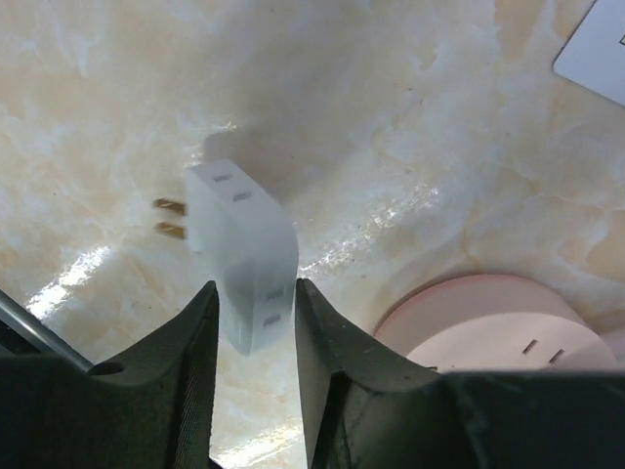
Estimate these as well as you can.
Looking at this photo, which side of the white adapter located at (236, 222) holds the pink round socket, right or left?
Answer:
Right
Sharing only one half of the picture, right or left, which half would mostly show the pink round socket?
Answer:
Right
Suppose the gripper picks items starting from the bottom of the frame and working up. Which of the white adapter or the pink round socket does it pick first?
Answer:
The pink round socket
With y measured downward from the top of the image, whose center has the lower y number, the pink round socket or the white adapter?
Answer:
The white adapter
